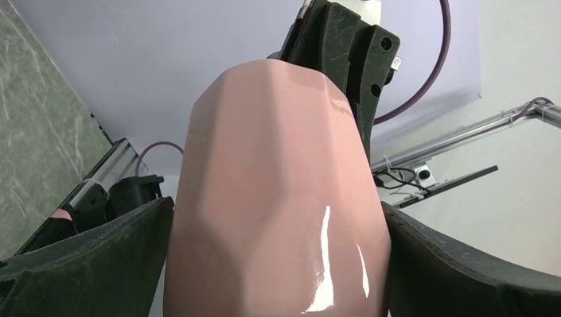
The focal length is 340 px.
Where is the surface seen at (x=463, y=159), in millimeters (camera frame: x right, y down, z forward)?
(557, 3, 1032)

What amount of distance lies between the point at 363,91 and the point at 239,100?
101 mm

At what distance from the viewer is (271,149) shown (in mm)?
106

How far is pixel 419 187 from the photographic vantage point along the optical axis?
691mm

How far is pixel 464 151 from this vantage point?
3.340 feet

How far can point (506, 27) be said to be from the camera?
85.8 cm

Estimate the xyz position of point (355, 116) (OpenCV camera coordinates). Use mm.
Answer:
(42, -24, 194)

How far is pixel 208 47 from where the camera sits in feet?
2.341

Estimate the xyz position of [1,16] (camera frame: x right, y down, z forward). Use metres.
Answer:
(-0.458, -0.234, 0.570)

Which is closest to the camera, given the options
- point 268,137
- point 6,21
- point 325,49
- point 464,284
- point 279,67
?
point 464,284

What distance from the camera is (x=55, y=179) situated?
0.540 metres

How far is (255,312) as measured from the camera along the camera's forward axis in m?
0.076

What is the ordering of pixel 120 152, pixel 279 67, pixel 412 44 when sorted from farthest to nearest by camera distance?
pixel 412 44, pixel 120 152, pixel 279 67

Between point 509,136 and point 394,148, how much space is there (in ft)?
1.281

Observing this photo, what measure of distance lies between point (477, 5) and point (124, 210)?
34.25 inches

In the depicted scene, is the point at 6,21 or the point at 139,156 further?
the point at 139,156

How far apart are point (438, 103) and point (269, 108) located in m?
0.889

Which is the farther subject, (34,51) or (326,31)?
(34,51)

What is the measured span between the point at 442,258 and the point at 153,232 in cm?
9.7

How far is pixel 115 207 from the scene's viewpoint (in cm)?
49.9

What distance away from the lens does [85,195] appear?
574 mm

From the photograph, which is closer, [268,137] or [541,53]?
[268,137]

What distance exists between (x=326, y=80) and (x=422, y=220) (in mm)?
1126
